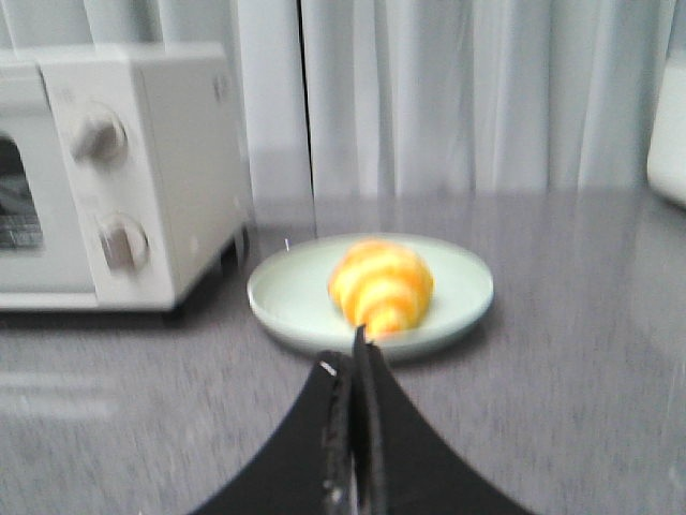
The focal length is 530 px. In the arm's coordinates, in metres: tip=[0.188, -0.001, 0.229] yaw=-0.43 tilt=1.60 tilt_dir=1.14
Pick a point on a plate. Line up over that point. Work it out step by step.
Plate: pixel (456, 281)
Spot straight below the gripper: below the image
Offset right in the image: about 0.084 m
Offset up in the image: about 0.325 m
Image right, in the arm's axes = (cos(yaw), sin(yaw)) = (cos(-0.43), sin(-0.43)) = (0.909, -0.417)
Image up, in the arm's axes = (-sin(yaw), cos(yaw)) = (0.417, 0.909)
Move = offset right * image right + offset up * image up = 0.084 * (0.909, -0.417) + 0.325 * (0.417, 0.909) = (0.212, 0.260) m
New position = tip + move = (0.188, -0.001) + (0.212, 0.260) = (0.400, 0.259) m
Length of the move = sqrt(0.212^2 + 0.260^2) = 0.335 m
Lined up before the move (within 0.02 m)? 0.335 >= 0.02, so no
